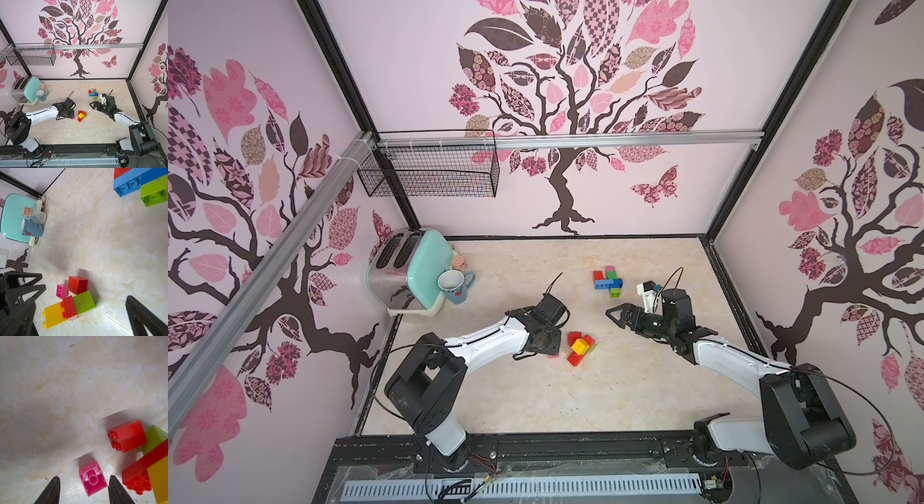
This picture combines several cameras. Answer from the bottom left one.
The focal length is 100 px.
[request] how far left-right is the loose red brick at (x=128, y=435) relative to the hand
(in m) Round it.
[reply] Right: 0.06 meters.
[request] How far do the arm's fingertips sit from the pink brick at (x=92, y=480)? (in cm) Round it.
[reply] 6 centimeters.
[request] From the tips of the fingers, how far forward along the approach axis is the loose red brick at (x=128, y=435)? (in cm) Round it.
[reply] 6 centimeters.
